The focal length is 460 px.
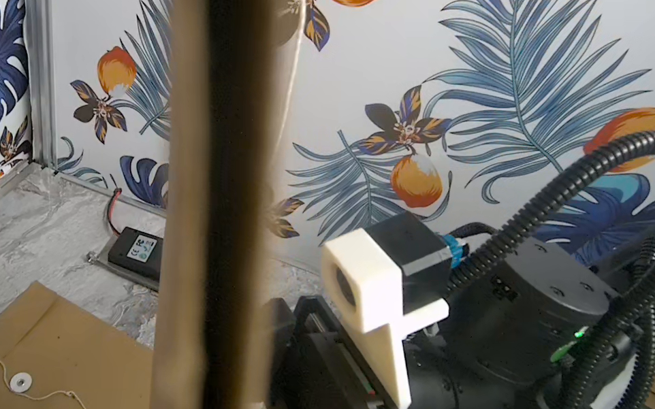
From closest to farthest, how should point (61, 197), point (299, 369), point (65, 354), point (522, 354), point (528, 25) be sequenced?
point (299, 369)
point (522, 354)
point (65, 354)
point (528, 25)
point (61, 197)

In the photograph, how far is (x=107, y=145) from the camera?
0.792 meters

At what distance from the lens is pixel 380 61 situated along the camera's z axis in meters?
0.668

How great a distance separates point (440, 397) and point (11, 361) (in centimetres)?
48.9

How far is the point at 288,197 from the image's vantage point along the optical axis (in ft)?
2.638

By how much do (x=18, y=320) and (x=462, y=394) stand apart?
1.730 feet

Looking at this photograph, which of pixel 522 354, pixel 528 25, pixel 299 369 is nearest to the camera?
pixel 299 369

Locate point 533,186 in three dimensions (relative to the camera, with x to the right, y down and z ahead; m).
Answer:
(0.269, -0.026, 0.741)

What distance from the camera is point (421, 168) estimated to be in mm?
746

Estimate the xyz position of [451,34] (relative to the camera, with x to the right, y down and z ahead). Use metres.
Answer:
(0.146, -0.205, 0.642)

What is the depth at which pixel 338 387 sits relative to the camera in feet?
0.786

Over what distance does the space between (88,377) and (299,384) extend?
38.2 cm

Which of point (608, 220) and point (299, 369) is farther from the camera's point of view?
point (608, 220)

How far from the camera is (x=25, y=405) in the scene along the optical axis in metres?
0.455

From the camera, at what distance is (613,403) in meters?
0.352

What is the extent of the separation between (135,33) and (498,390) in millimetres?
654

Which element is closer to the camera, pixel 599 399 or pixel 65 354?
pixel 599 399

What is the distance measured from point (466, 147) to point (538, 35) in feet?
0.508

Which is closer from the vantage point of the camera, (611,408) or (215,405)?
(215,405)

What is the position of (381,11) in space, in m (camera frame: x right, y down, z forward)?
(0.062, -0.238, 0.633)

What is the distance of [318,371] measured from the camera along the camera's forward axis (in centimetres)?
25.2

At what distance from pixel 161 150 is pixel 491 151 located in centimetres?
51.7

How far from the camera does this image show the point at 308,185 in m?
0.786
